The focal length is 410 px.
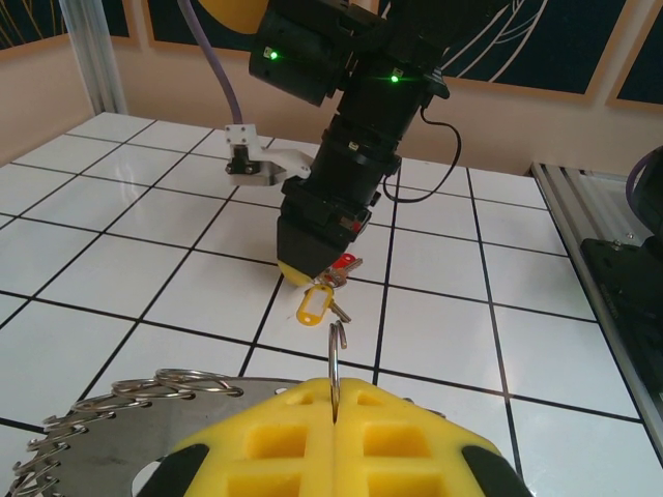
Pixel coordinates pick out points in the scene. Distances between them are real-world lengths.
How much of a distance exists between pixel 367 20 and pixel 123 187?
366 millimetres

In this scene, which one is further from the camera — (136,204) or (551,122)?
(551,122)

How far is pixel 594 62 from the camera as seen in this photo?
554 millimetres

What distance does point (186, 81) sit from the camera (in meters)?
0.680

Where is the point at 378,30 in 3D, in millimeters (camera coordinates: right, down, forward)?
(32, -143, 264)

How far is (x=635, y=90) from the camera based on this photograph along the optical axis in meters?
0.564

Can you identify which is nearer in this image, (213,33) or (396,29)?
(396,29)

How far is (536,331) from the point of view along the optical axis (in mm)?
365

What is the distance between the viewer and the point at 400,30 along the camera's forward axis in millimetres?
257

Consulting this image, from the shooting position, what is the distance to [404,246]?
1.475ft

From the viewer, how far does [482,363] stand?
0.333 metres

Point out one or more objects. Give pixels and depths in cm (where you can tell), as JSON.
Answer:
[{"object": "keyring", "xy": [172, 385]}, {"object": "keys", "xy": [323, 295], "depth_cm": 37.8}]

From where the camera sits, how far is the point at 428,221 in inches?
19.40

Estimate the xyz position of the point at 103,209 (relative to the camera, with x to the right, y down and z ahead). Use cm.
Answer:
(-25.7, -4.7, 46.1)

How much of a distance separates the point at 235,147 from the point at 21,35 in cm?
46.4

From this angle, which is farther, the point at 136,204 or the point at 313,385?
the point at 136,204

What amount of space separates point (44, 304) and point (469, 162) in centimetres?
60.2

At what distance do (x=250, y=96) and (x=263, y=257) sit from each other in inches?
14.91
